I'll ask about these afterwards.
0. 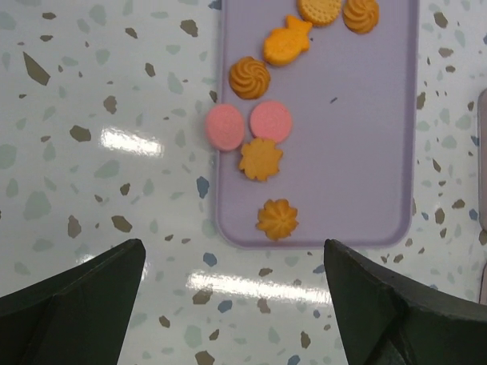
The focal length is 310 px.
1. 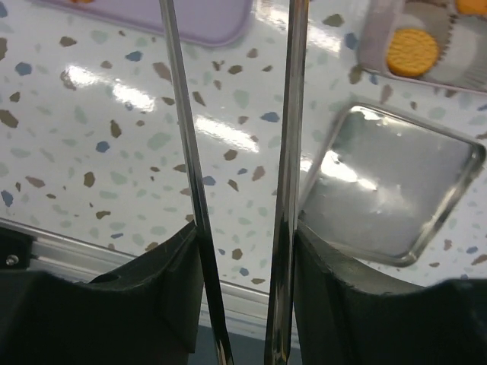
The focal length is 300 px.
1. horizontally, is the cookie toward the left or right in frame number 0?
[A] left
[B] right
[B] right
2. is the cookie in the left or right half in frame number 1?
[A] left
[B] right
[B] right
